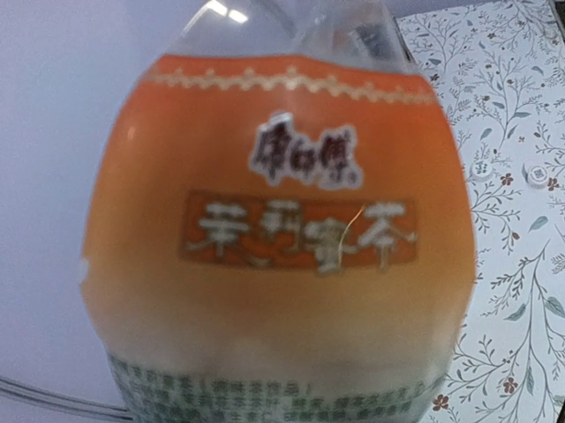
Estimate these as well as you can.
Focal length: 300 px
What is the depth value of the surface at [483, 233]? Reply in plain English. Estimated at 0.301 m.
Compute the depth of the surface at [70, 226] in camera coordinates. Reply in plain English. That's 0.492 m.
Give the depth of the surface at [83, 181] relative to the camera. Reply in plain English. Somewhere near 0.506 m.
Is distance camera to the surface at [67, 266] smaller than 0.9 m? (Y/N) Y
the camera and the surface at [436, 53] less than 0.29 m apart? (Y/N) N
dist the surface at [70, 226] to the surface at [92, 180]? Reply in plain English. Somewhere around 0.103 m.
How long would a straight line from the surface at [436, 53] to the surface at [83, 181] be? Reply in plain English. They're about 0.738 m apart.
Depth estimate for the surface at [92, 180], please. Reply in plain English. I'd say 0.520 m.
